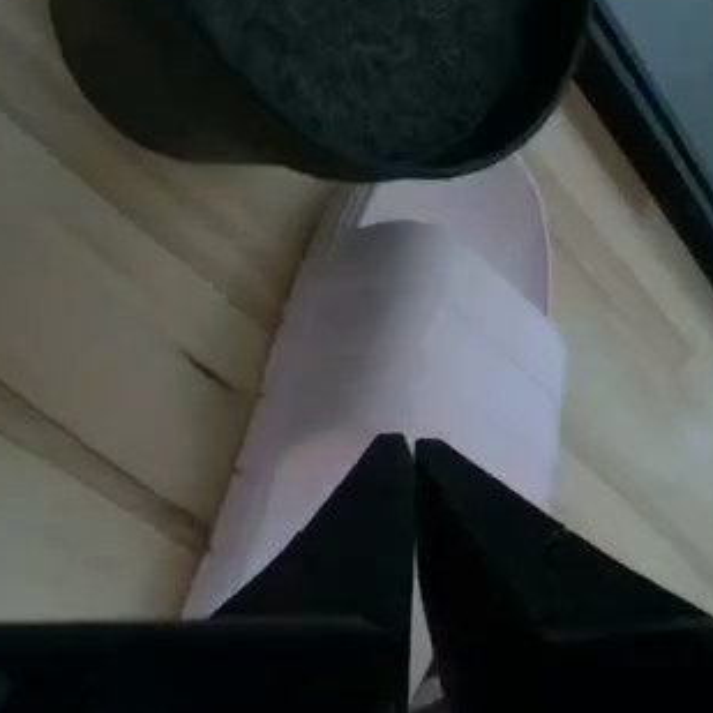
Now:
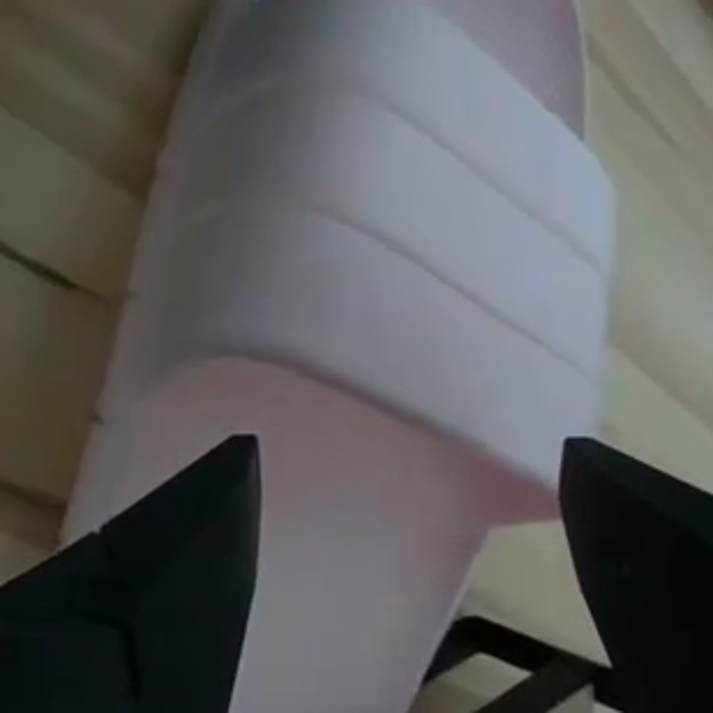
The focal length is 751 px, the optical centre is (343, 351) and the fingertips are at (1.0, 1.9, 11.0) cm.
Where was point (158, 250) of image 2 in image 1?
[291, 370]
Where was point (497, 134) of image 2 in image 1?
[494, 317]
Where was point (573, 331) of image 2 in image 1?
[539, 437]
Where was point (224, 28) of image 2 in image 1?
[337, 239]
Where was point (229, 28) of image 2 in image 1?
[340, 240]
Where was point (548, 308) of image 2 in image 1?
[523, 421]
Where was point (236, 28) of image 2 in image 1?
[345, 241]
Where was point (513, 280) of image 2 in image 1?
[500, 404]
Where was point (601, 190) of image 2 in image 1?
[557, 348]
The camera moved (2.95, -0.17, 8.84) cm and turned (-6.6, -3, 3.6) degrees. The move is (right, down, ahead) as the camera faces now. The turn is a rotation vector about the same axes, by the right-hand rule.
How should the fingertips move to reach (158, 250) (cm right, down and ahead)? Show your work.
In image 1: (291, 370)
Lens distortion: small
With the camera's turn undone = (291, 370) rotated by (6.6, 3, -3.6) degrees = (329, 285)
Parallax in x = 329 - 158 = 171 px
Pixels from centre = 329 - 343 = -14 px
Depth = (focal length × move right - pixels from centre × move ahead) / parallax = (751 × 2.95 - (-14) × 8.84) / 171 = (2215.45 - (-123.76)) / 171 = 2339.21 / 171 = 13.7 cm
Right of the camera = (x - centre x) × depth / focal length = (158 - 343) × 13.7 / 751 = -3.4 cm
Down from the camera = (y - centre y) × depth / focal length = (250 - 351) × 13.7 / 751 = -1.8 cm
From the fingertips = (right, down, depth) - fingertips = (-3.4, -1.8, 13.7) - (1.0, 1.9, 11.0) = (-4.4, -3.7, 2.7) cm
Between the fingers? no
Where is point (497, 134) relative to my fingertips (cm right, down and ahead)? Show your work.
In image 1: (494, 317)
Lens distortion: small
With the camera's turn undone = (494, 317) rotated by (6.6, 3, -3.6) degrees = (532, 218)
Parallax in y = 218 - 134 = 84 px
Pixels from centre = 218 - 351 = -133 px
Depth = (focal length × move down - pixels from centre × move ahead) / parallax = (751 × (-0.17) - (-133) × 8.84) / 84 = (-127.67 - (-1175.72)) / 84 = 1048.05 / 84 = 12.5 cm
Right of the camera = (x - centre x) × depth / focal length = (497 - 343) × 12.5 / 751 = 2.6 cm
Down from the camera = (y - centre y) × depth / focal length = (134 - 351) × 12.5 / 751 = -3.6 cm
From the fingertips = (right, down, depth) - fingertips = (2.6, -3.6, 12.5) - (1.0, 1.9, 11.0) = (1.6, -5.5, 1.5) cm
Between the fingers? no
